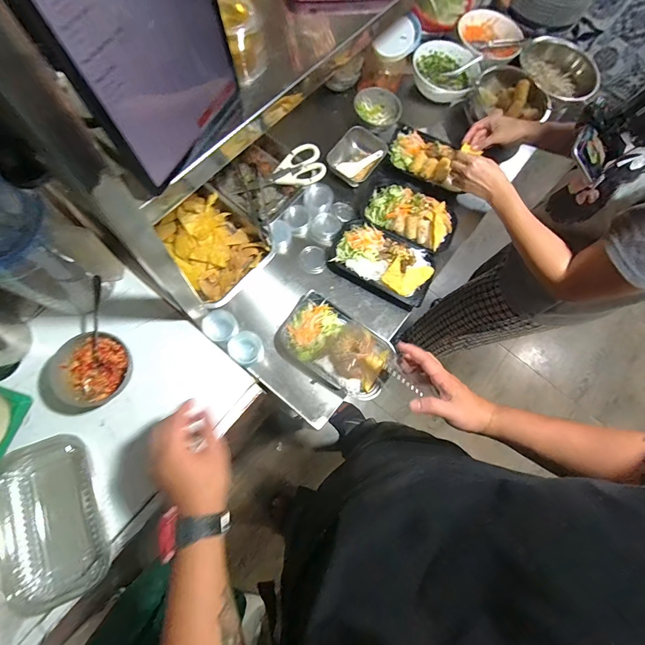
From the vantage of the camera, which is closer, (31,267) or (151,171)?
(151,171)

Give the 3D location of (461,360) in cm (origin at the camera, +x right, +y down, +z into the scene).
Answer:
(66.7, 18.1, 161.4)

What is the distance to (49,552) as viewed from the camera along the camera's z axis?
49.0 cm

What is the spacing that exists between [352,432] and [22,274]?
4.039ft

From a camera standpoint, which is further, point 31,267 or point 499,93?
point 499,93

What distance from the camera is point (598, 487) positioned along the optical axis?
232 mm

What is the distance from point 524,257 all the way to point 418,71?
60.5 cm

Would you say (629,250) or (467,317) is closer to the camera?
(629,250)

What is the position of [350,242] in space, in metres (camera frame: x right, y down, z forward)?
(0.059, -0.171, 0.717)

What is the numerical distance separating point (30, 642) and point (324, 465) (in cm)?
106.6

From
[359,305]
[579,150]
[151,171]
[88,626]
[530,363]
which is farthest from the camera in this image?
[530,363]

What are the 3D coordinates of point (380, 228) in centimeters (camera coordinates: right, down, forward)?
(13.0, -21.1, 76.1)

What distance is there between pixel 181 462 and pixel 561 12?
1.46 m

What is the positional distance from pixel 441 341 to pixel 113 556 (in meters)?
1.04

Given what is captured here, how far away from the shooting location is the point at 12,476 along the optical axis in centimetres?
49.5

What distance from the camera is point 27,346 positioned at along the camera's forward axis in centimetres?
58.0

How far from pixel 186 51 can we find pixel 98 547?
620mm

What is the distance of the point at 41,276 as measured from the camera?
49.3 cm

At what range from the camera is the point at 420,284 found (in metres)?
0.72

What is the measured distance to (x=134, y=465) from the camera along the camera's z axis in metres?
0.55

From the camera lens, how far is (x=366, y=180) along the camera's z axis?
31.74 inches

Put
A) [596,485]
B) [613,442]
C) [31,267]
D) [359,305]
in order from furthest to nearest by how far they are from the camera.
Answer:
[359,305] → [31,267] → [613,442] → [596,485]

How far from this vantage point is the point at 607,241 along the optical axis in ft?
1.69
